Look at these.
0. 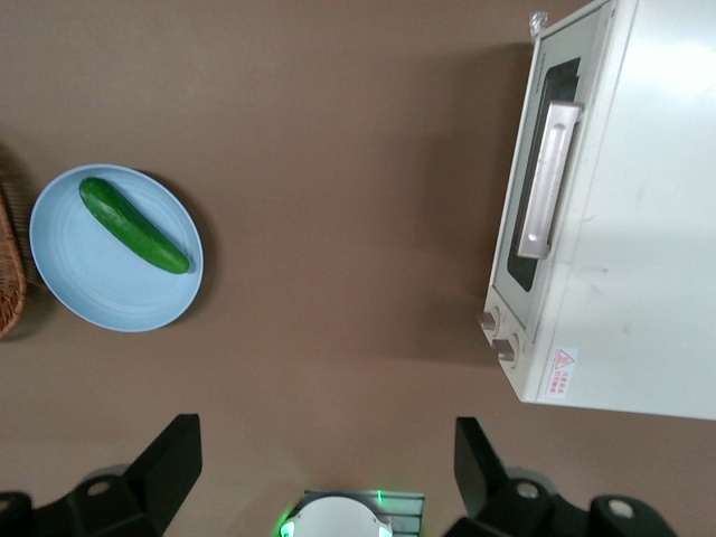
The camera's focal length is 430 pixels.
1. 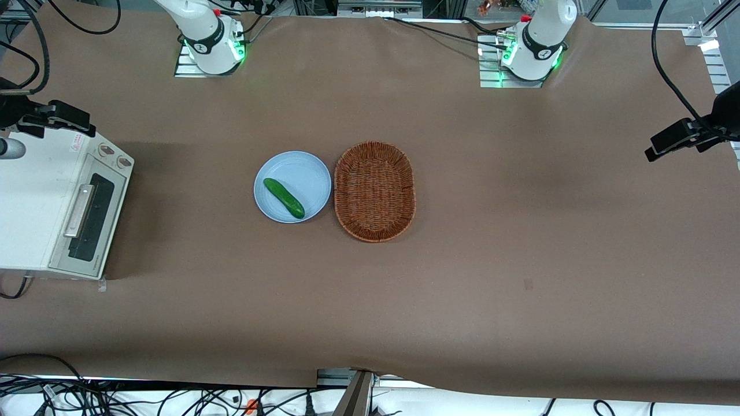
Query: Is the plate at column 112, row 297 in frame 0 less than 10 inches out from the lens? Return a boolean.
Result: False
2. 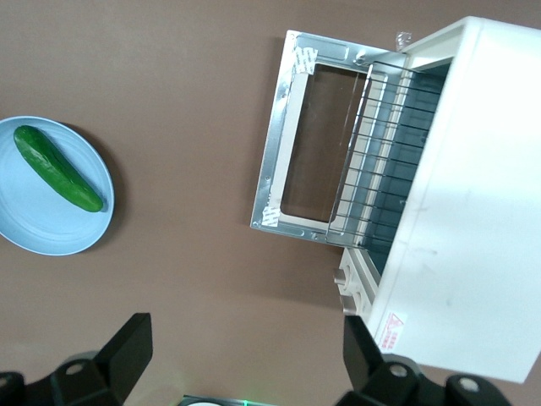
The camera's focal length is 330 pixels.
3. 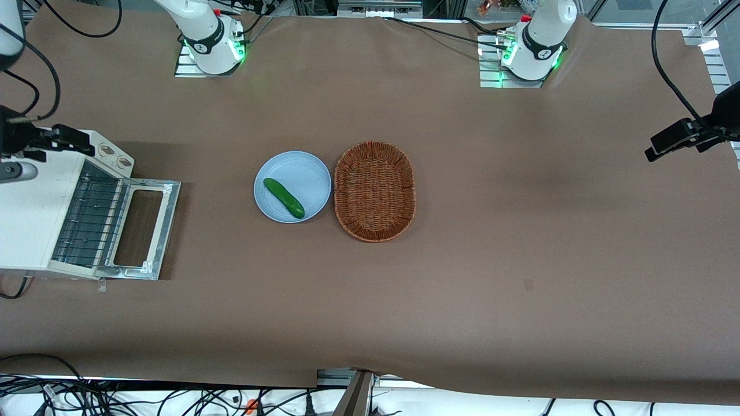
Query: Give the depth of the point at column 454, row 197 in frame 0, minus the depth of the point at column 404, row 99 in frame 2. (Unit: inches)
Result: 5.1 inches
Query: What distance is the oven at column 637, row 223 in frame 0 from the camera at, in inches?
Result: Approx. 14.2 inches
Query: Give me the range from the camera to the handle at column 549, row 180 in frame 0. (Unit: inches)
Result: Approx. 14.4 inches
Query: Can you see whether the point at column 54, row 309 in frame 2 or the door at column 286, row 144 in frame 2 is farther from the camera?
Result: The point at column 54, row 309 in frame 2
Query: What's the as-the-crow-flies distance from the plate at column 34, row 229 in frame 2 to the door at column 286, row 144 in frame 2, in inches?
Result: Approx. 17.8 inches
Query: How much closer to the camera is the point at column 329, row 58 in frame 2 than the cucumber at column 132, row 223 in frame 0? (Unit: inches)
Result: 3.9 inches
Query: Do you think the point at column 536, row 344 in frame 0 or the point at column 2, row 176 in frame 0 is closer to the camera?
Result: The point at column 536, row 344 in frame 0
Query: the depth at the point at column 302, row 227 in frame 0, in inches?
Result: Approx. 22.7 inches
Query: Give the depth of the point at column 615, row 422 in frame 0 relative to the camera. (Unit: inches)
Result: Approx. 26.2 inches
